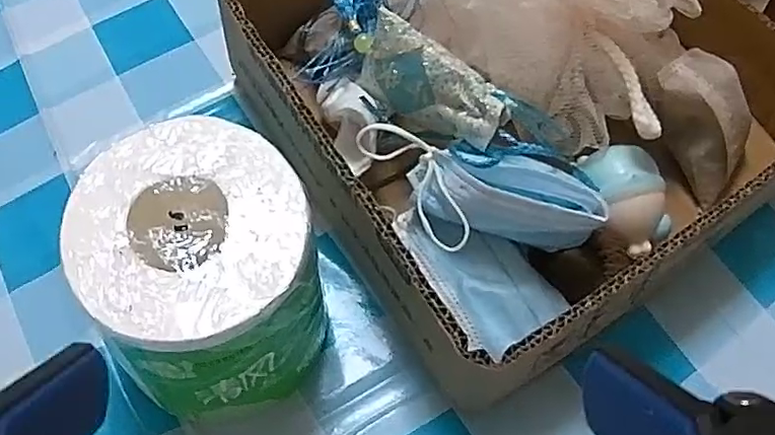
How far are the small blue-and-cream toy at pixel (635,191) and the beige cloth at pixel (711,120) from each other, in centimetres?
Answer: 6.6 cm
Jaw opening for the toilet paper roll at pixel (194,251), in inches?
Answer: 3.6 in
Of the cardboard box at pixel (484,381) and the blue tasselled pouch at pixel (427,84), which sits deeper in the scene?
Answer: the blue tasselled pouch
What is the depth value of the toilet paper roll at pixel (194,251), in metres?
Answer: 0.275 m
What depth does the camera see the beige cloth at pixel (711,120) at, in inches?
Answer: 14.0 in
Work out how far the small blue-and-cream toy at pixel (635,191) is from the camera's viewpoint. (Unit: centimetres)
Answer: 33.7 cm
